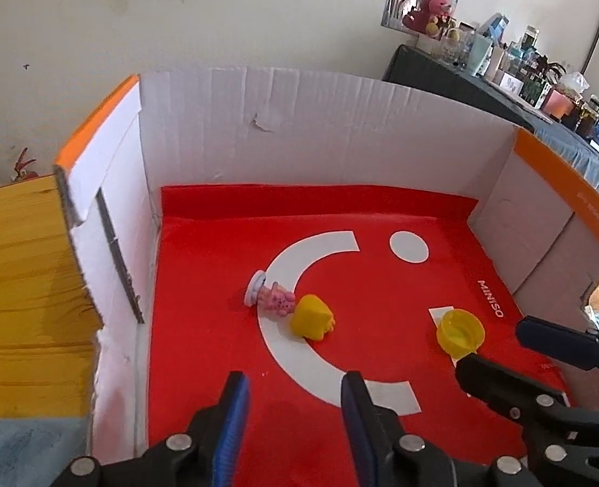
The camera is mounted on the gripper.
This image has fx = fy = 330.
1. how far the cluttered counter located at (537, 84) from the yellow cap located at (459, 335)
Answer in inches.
Looks like 51.4 in.
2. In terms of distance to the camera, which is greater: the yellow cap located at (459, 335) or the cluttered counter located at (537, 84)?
The cluttered counter, by depth.
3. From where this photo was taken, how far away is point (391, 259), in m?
Estimated at 0.231 m.
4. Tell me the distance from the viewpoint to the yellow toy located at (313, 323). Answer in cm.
Maybe 16.6 cm.
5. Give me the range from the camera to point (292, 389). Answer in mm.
It's about 150 mm away.
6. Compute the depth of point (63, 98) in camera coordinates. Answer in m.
Depth: 0.857 m.
